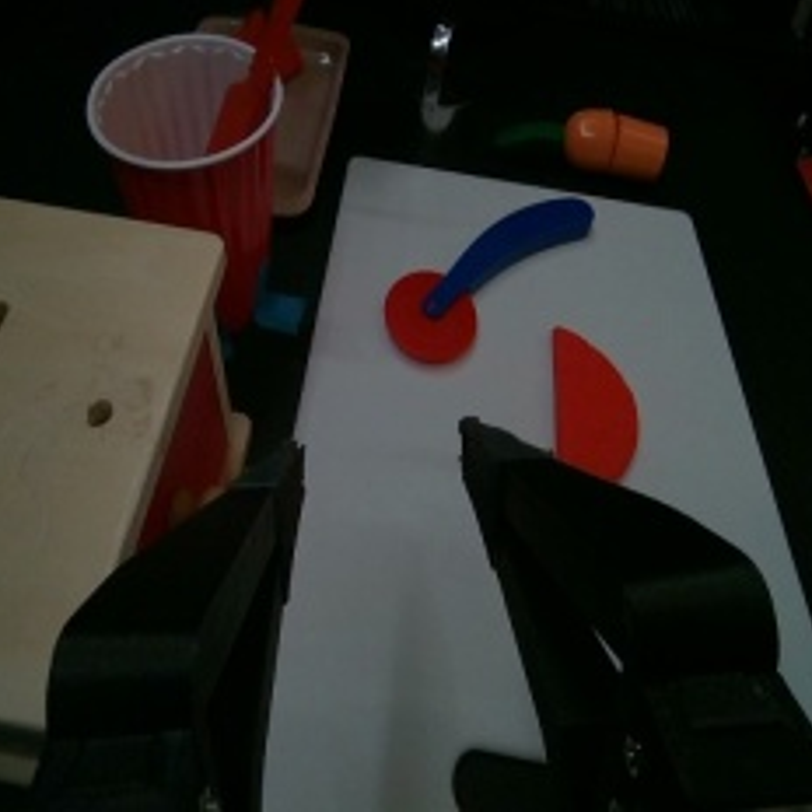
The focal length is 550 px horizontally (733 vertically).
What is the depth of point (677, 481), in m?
0.318
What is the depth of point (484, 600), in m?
0.278
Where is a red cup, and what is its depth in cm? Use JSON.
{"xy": [155, 106], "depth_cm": 32.1}
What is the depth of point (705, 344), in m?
0.370
